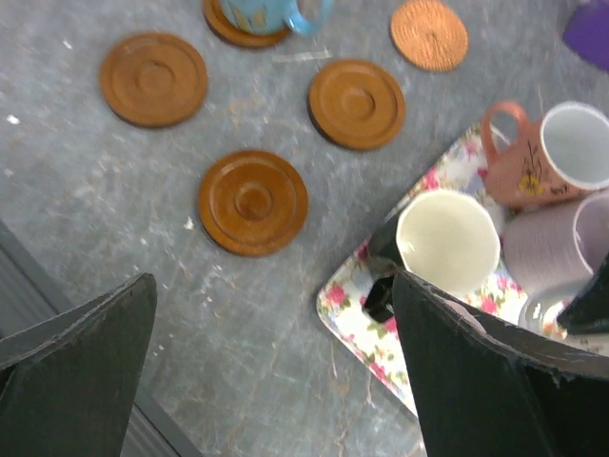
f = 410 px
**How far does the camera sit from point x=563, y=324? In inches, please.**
9.8in

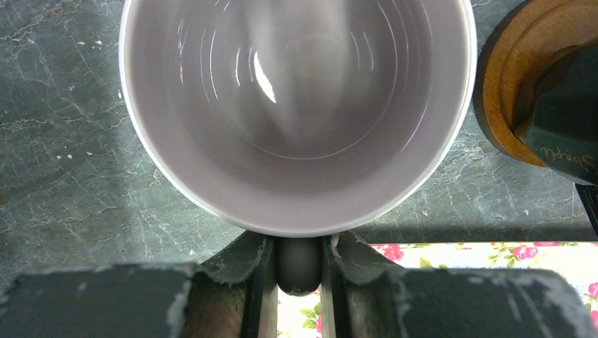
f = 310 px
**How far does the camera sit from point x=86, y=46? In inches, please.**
7.3in

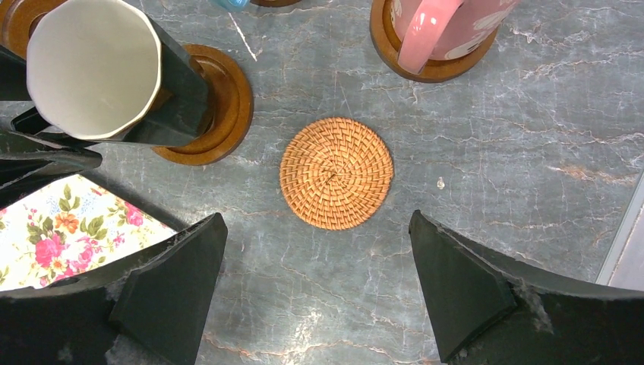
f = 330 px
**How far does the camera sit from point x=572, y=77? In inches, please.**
11.1in

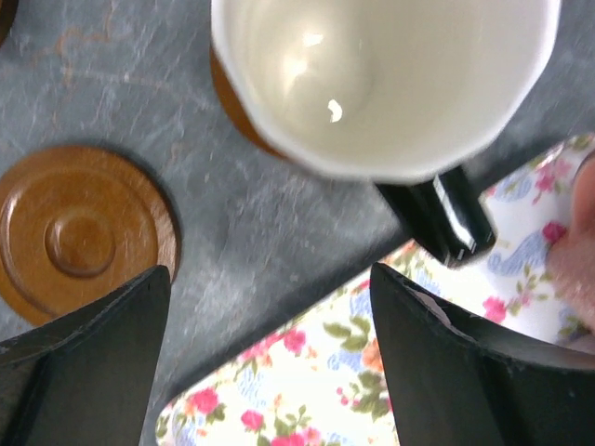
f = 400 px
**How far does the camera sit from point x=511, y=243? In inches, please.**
9.0in

